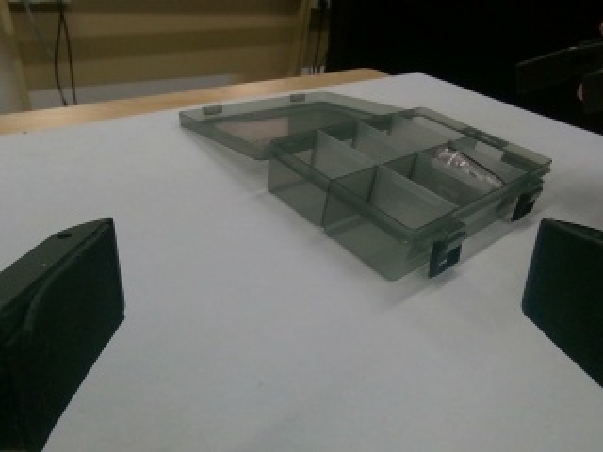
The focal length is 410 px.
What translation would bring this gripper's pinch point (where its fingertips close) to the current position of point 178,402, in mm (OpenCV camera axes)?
(-56, 72, 57)

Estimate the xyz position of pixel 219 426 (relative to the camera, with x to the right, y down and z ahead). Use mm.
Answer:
(-33, 81, 164)

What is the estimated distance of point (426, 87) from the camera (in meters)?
0.631

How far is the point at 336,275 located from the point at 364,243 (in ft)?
0.090

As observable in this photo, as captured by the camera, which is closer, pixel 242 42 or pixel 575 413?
pixel 575 413

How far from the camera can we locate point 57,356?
6.5 cm

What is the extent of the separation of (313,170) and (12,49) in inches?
57.07

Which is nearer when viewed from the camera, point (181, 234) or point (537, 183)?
point (181, 234)

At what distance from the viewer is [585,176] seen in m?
0.432

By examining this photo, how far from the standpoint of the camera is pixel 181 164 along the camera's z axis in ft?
1.096

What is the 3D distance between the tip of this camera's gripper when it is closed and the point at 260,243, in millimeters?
156

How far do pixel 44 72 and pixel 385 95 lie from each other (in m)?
1.279

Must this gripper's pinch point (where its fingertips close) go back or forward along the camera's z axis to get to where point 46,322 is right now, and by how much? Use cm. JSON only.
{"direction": "back", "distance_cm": 5.0}

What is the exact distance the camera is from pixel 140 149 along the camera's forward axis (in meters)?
0.346

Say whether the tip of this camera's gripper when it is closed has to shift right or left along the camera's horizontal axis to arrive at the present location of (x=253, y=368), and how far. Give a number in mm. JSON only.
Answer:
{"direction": "left", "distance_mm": 26}

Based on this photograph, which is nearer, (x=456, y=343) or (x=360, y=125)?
(x=456, y=343)

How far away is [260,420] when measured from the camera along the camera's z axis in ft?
0.552

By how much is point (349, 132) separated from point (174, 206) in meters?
0.161

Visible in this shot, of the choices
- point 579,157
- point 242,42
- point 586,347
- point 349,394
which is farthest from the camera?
point 242,42

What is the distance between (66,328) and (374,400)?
0.495 ft

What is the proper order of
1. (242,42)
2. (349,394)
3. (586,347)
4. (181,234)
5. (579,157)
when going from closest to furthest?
1. (586,347)
2. (349,394)
3. (181,234)
4. (579,157)
5. (242,42)

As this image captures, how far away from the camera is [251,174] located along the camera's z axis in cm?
33.8

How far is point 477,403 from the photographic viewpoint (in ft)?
0.630

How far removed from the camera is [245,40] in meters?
1.708

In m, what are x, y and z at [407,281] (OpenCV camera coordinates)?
(0.065, 0.034, 0.256)

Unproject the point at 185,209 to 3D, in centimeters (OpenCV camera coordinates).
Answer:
(-8.2, -1.1, 28.4)

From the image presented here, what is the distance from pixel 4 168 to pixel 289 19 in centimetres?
174.1
